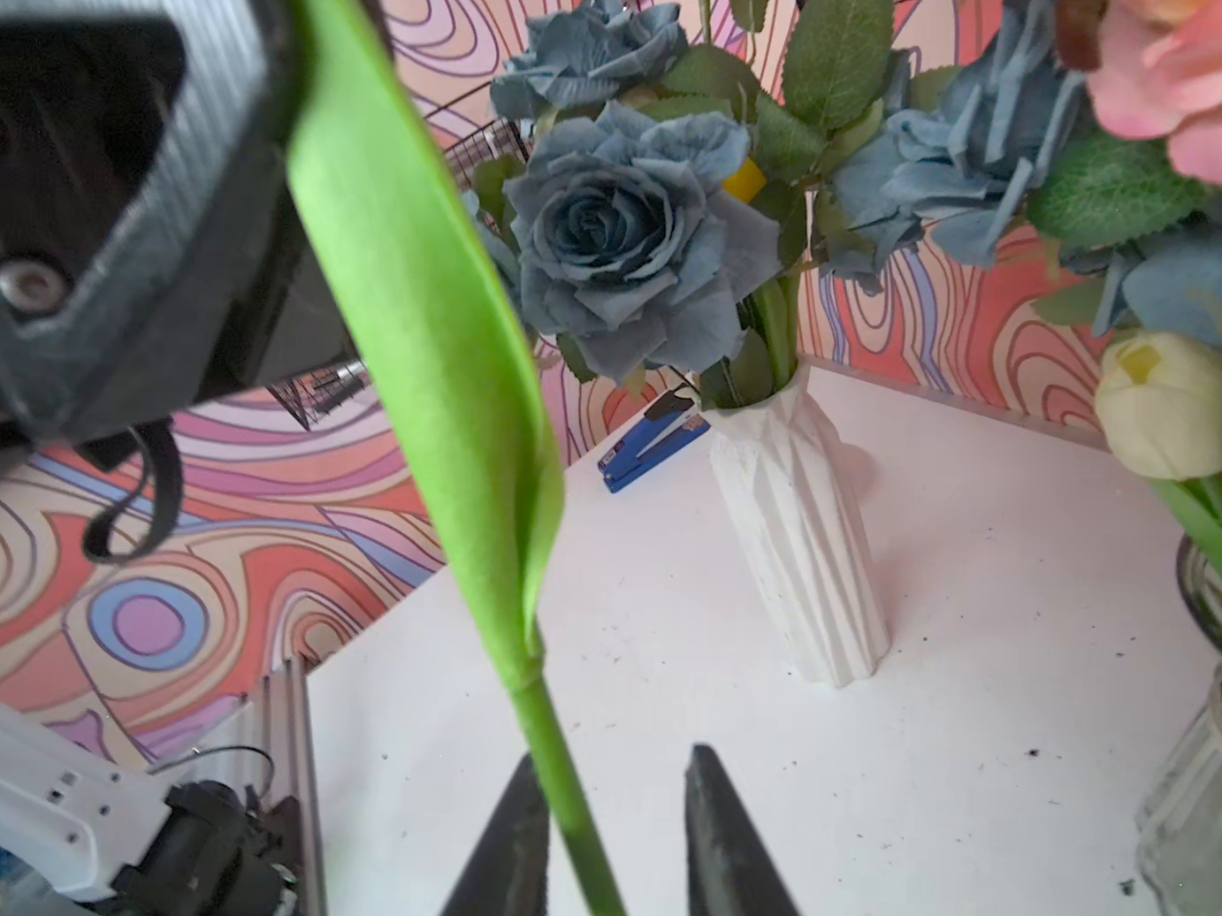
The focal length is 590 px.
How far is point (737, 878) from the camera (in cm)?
6.7
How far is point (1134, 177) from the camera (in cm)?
14.9
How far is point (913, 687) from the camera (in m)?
0.420
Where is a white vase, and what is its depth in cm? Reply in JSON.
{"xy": [799, 536], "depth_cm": 36.6}
